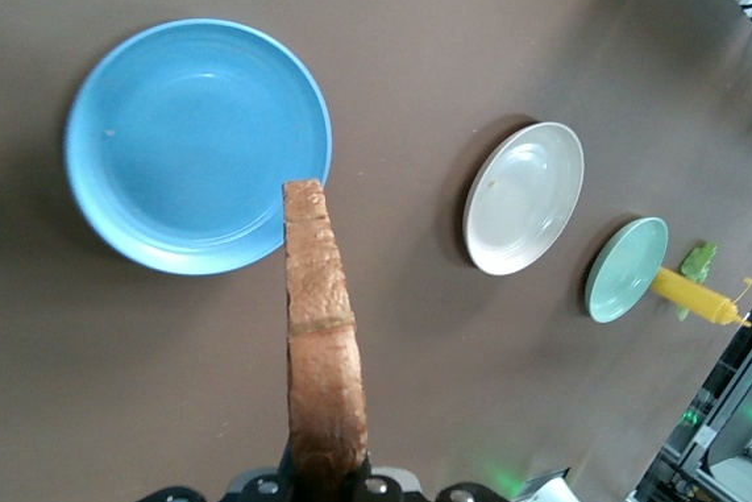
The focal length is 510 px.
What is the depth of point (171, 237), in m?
0.412
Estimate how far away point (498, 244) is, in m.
0.654
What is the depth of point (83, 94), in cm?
32.6
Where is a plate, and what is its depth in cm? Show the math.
Pixel: (200, 115)
Opposite edges: (121, 253), (268, 37)
Span in pixels = sqrt((268 - 121)**2 + (253 - 37)**2) = 261 px
Physical span ~ 19.4 cm
Distance from the camera = focal length * physical span / span in pixels = 510 * 19.4 / 261 = 37.9 cm
